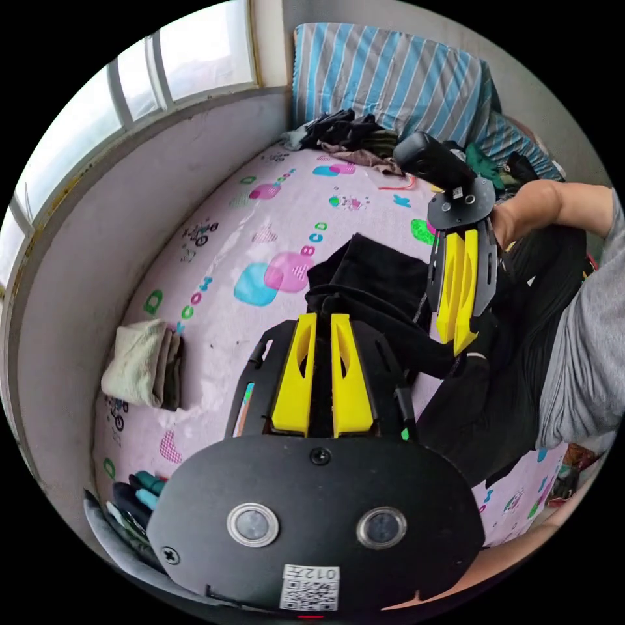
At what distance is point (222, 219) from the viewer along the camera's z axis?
2.269ft

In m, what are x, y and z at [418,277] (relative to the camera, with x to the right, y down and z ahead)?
(0.340, -0.132, 0.538)

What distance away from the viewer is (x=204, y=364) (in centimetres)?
46.9

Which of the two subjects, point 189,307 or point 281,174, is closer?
point 189,307

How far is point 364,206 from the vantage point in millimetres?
700

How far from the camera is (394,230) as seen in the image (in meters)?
0.643

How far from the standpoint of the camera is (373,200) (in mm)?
718

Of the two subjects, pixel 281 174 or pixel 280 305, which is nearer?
pixel 280 305

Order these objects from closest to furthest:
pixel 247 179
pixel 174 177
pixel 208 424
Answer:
pixel 208 424 < pixel 174 177 < pixel 247 179

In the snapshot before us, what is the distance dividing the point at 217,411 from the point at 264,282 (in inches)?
16.02

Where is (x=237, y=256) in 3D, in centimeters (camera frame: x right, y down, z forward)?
(-27.6, -22.0, 60.6)

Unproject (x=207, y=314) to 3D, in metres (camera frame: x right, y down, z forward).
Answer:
(-0.341, -0.010, 0.526)

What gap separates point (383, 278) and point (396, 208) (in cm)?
44.7

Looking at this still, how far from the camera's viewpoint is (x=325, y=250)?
605mm

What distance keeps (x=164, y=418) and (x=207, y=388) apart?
8.17 inches

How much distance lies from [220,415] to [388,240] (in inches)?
31.35

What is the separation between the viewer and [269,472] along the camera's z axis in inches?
1.66

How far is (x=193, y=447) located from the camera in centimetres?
37.9

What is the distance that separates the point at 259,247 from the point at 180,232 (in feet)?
1.541

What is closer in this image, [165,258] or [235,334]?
[235,334]

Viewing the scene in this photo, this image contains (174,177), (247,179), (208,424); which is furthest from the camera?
(247,179)

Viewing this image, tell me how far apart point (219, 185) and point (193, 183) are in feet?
0.630

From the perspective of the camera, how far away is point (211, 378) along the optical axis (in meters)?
0.455
